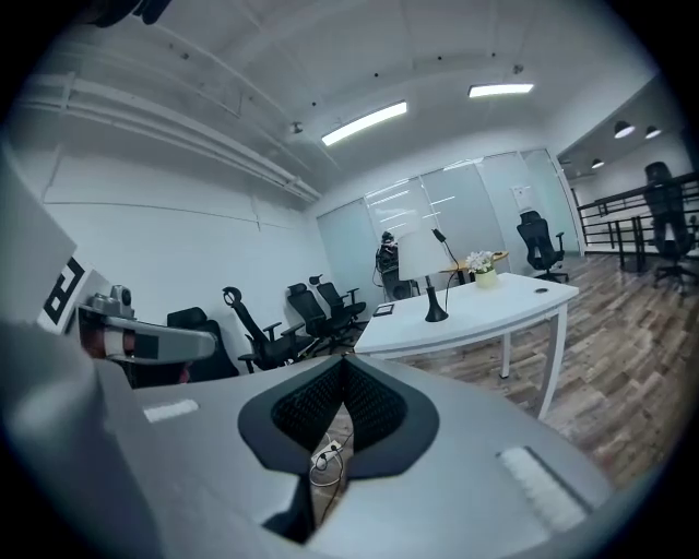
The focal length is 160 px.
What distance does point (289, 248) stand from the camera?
8.629ft

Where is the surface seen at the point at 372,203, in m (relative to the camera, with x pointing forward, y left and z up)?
(2.874, -0.462, 1.334)

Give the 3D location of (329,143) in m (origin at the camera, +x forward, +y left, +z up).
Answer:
(1.888, 0.252, 1.806)

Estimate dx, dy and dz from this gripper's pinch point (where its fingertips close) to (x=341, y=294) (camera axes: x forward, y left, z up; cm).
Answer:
(316.8, 12.4, -31.1)

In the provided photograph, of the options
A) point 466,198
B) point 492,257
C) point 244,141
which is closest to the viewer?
point 492,257

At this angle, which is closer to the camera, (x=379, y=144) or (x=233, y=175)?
(x=233, y=175)

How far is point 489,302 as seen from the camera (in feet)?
1.797

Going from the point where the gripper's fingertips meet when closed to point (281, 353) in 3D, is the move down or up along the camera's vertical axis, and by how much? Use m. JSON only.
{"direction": "down", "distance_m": 0.606}

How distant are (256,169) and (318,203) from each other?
5.127ft

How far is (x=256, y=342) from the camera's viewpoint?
1.283 m

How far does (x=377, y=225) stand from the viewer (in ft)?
9.479

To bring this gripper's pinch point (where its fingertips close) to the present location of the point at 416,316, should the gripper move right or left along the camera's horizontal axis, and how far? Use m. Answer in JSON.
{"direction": "right", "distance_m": 0.324}

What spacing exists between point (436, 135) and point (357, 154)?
1531mm

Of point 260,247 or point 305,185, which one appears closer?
point 260,247

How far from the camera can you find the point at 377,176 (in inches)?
109.01

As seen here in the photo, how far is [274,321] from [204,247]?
47.42 inches

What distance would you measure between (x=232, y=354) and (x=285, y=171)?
2.483 m

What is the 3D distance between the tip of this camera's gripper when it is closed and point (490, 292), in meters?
0.871

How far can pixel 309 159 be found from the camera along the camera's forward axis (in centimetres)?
289.8

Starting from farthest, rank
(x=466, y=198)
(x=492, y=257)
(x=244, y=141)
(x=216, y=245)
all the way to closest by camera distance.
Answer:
(x=466, y=198) > (x=244, y=141) > (x=216, y=245) > (x=492, y=257)

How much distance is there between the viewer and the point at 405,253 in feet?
1.944

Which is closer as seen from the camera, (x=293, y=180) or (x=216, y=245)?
(x=216, y=245)

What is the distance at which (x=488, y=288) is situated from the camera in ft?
2.251

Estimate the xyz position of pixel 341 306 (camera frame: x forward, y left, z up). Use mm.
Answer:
(2663, 107, -494)

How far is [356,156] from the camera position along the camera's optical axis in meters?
2.828

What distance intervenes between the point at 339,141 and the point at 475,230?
2.902 meters

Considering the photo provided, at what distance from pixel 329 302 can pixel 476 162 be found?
358.7 cm
